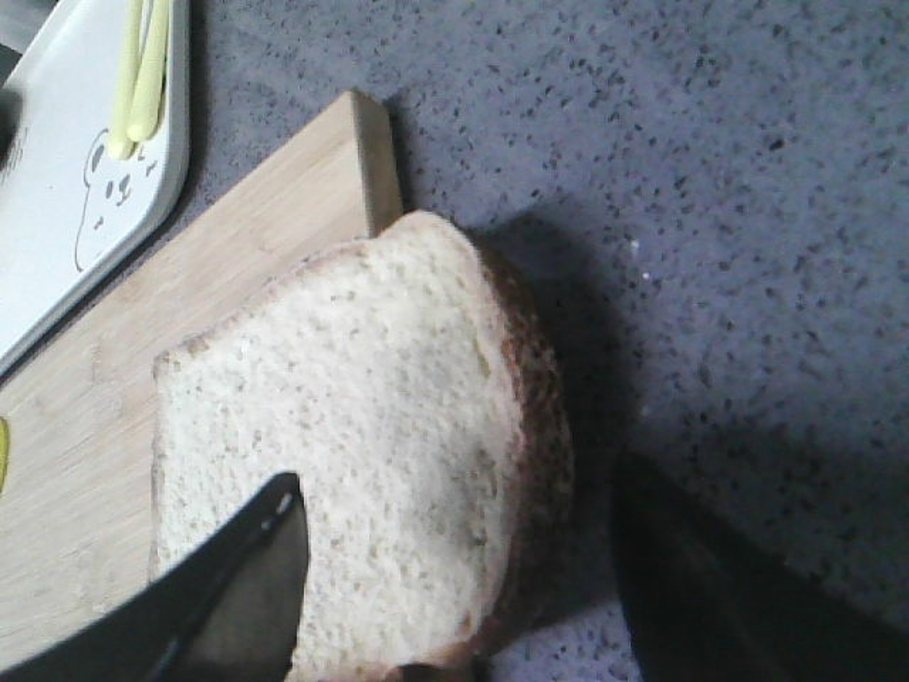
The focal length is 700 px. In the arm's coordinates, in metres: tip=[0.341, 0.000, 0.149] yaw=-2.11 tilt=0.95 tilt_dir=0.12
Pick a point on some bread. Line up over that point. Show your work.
Bread: pixel (387, 372)
Where the gripper would land: (518, 520)
Offset right in the picture ≈ -0.033 m
Offset up in the picture ≈ 0.034 m
Picture right, in the arm's axes = (cos(yaw), sin(yaw)) = (cos(-2.11), sin(-2.11)) = (-0.513, -0.858)
Picture up, in the arm's axes = (-sin(yaw), cos(yaw)) = (0.858, -0.513)
Move = offset right × picture right + offset up × picture up = -0.033 × (-0.513, -0.858) + 0.034 × (0.858, -0.513) = (0.046, 0.011) m
New position = tip + move = (0.341, 0.000) + (0.046, 0.011) = (0.387, 0.011) m
Length of the move = √(0.046² + 0.011²) = 0.047 m
Lined up before moving (within 0.02 m)? 0.047 ≥ 0.02, so no
